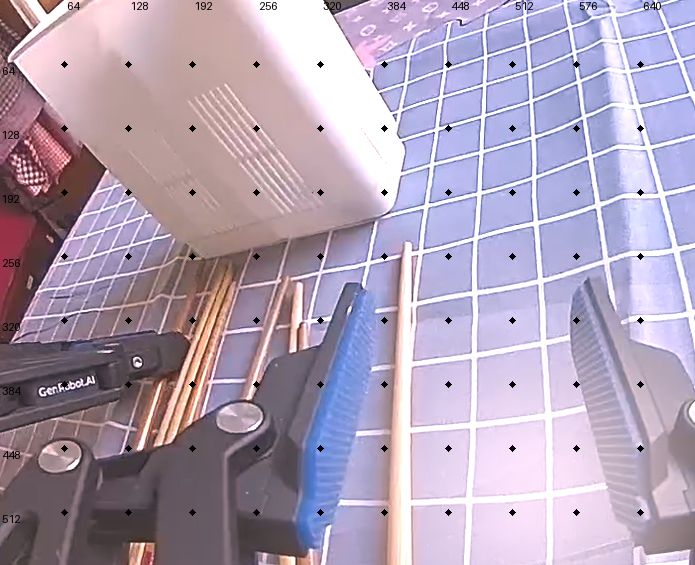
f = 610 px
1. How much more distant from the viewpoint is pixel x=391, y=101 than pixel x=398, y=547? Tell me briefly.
The extra depth of pixel x=391, y=101 over pixel x=398, y=547 is 0.166 metres.
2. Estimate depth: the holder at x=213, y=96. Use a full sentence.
The image puts the holder at x=213, y=96 at a depth of 0.244 metres.
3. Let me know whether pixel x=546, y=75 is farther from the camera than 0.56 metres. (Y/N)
N
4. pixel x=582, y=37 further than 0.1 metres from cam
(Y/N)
Y
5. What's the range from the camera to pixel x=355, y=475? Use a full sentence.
As far as I can tell, pixel x=355, y=475 is 0.216 metres from the camera.
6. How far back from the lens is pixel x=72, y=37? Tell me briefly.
Pixel x=72, y=37 lies at roughly 0.231 metres from the camera.
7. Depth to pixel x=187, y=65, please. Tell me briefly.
The camera's distance to pixel x=187, y=65 comes out to 0.232 metres.
